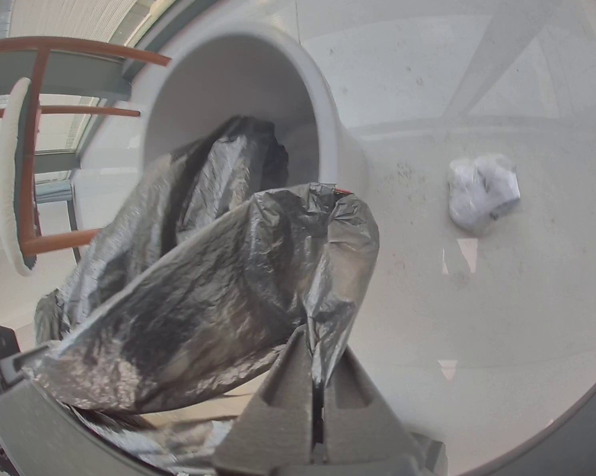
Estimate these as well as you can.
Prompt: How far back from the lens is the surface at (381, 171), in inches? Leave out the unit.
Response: 11.7

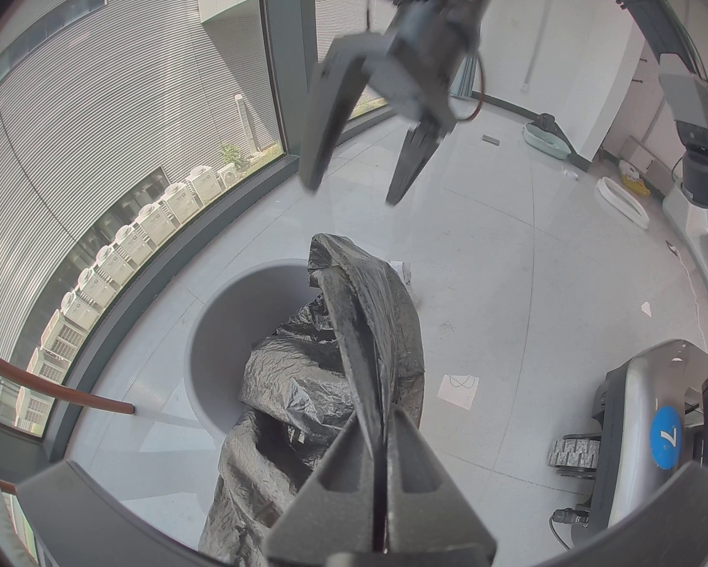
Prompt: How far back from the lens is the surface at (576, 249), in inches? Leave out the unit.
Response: 24.1

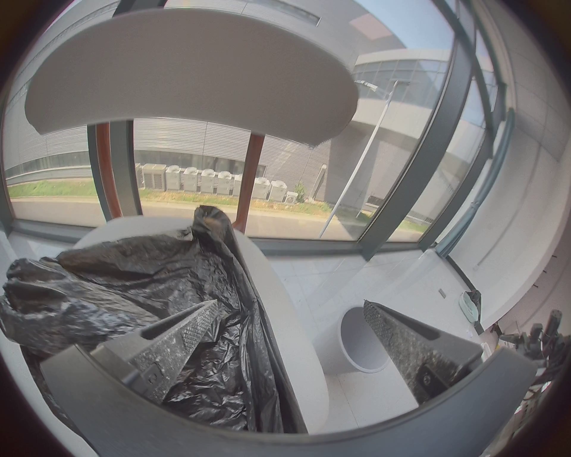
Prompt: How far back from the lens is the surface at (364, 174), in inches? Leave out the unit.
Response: 30.4

